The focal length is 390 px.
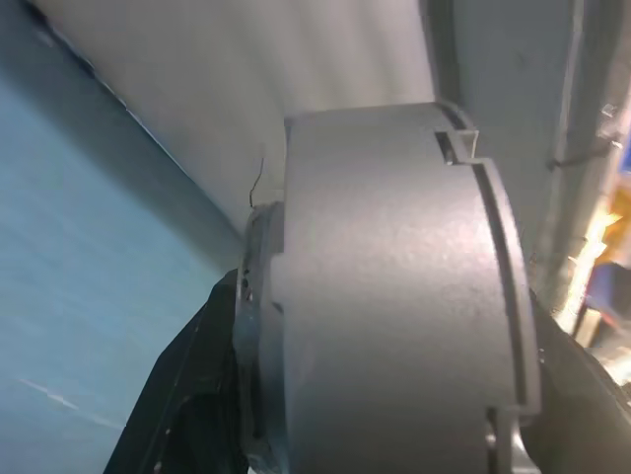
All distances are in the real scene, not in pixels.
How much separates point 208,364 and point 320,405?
0.069ft

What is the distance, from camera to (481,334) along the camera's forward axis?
57mm

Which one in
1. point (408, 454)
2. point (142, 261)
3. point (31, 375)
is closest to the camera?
point (408, 454)

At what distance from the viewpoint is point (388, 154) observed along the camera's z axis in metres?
0.069

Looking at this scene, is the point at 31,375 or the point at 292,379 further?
the point at 31,375

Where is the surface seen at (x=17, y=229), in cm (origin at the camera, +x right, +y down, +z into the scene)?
(-17.3, -0.7, 22.2)

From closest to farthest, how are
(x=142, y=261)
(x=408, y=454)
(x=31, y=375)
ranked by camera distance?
(x=408, y=454) < (x=31, y=375) < (x=142, y=261)

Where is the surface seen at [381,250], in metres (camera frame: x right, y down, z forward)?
(0.010, 0.001, 0.060)

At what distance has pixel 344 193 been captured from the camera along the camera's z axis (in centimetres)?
6.4

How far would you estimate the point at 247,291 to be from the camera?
0.070 meters

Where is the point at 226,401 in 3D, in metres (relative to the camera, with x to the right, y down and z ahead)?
(-0.014, 0.026, 0.063)

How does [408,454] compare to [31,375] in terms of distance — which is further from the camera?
[31,375]

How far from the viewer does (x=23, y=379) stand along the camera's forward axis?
0.567 feet

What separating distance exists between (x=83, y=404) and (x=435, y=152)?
8.38 inches

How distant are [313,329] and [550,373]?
4.5cm

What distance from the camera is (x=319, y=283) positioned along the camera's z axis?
5.9 cm

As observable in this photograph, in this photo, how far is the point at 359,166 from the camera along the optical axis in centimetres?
6.7

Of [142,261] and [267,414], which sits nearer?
[267,414]

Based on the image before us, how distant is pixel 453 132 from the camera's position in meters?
0.071

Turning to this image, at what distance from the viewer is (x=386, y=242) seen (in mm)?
61

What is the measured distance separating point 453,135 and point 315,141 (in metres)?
0.025

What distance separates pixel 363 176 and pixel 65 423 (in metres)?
0.196

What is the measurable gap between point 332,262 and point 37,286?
0.218 meters
